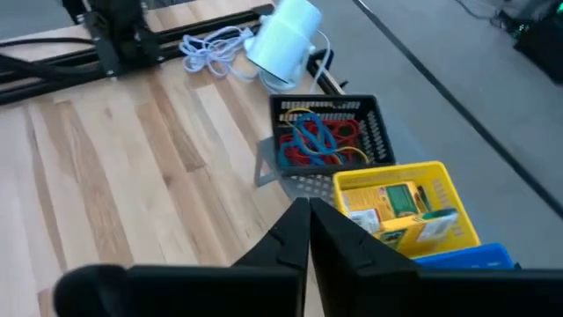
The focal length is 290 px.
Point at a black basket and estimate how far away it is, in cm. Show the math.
Position in the image: (348, 106)
Opposite edges: (273, 135), (386, 133)
Span in the image = sqrt((386 - 273)^2 + (135 - 133)^2) = 113 px
Physical span: about 15.6 cm
Distance from the camera = focal length * physical span / span in the image = 290 * 15.6 / 113 = 40.0 cm
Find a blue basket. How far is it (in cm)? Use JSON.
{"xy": [484, 256], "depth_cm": 32.0}
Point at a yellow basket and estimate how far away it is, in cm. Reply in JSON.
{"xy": [427, 173], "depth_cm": 37.6}
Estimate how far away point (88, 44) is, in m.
0.647
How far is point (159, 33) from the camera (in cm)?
66.5
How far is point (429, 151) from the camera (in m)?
1.710
